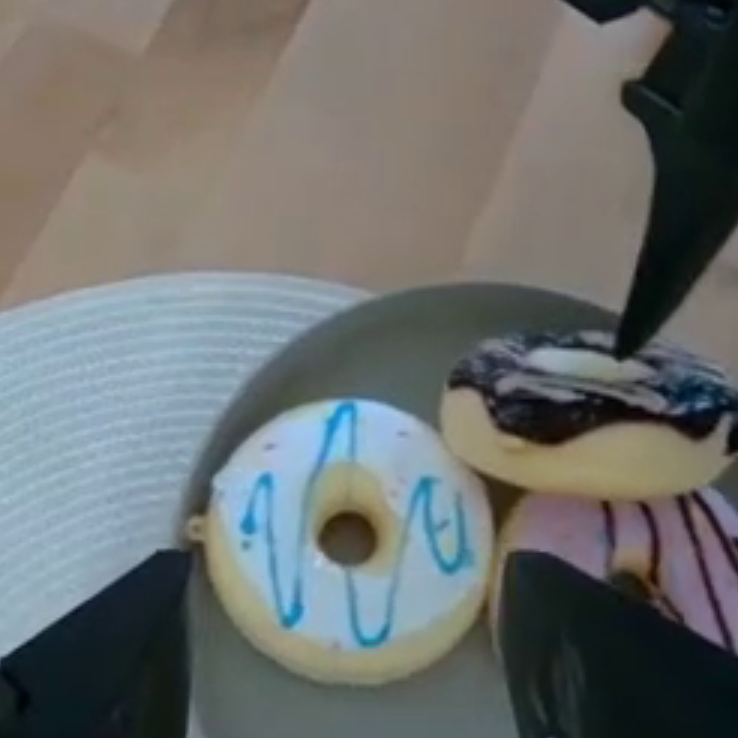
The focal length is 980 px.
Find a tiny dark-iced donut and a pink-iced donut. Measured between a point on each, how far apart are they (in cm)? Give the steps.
Tiny dark-iced donut: pixel (571, 421), depth ≈ 26.0 cm
Pink-iced donut: pixel (679, 541), depth ≈ 28.4 cm
Difference across the image ≈ 5.3 cm
Depth difference = 28.4 - 26.0 = 2.4 cm
Straight-line distance = sqrt(difference across the image^2 + depth difference^2) = sqrt(5.3^2 + 2.4^2) = 5.8 cm
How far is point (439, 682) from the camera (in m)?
0.29
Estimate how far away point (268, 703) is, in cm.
28.6
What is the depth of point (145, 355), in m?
0.33
